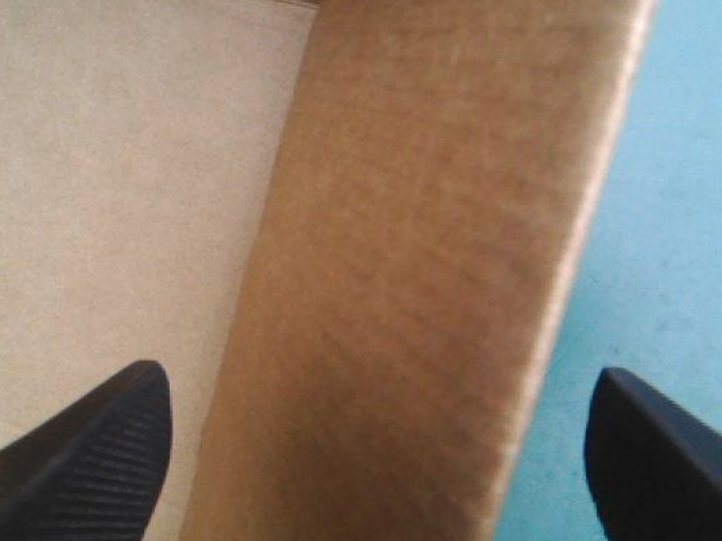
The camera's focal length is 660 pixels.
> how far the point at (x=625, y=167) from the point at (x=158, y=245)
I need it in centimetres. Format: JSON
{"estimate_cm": 13.3}
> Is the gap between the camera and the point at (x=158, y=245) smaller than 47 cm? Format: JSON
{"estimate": true}
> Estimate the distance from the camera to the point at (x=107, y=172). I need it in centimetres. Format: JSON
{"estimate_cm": 19.4}
